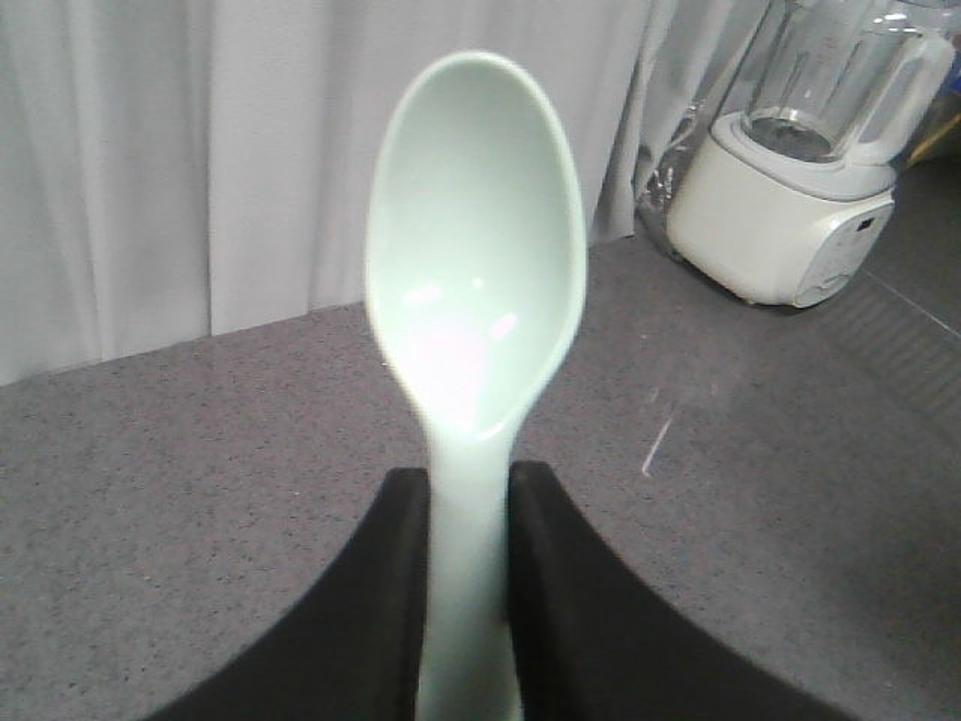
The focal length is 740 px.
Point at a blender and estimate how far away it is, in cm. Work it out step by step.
Position in the image: (783, 206)
Edge pixels: (728, 91), (896, 173)
Apparent size = √((896 − 728)² + (173 − 91)²) = 187 px
True size ≈ 21.0 cm
Distance from the camera = focal length × true size ÷ apparent size = 740 × 21.0 ÷ 187 = 83.1 cm
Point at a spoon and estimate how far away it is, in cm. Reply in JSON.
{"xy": [475, 221], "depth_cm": 14.6}
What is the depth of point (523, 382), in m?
0.122
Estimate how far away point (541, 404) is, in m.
0.726
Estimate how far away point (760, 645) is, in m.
0.569
